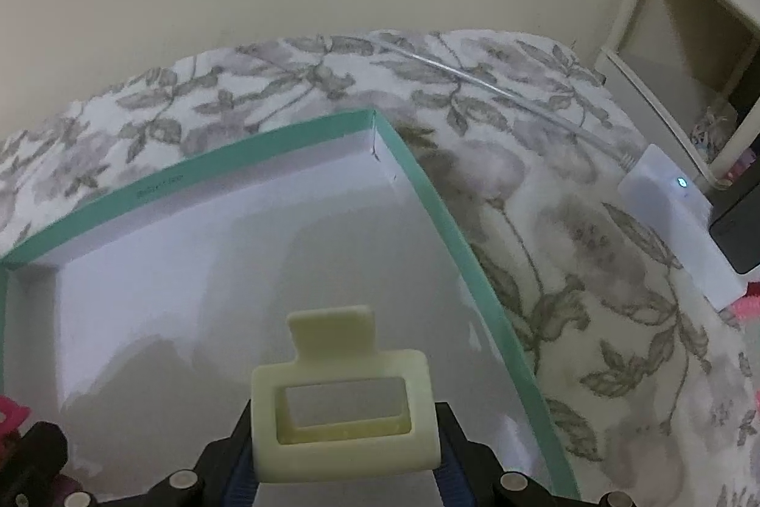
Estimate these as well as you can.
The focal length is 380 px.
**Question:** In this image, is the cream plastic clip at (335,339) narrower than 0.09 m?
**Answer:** yep

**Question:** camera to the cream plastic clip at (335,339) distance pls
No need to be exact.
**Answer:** 0.10 m, roughly.

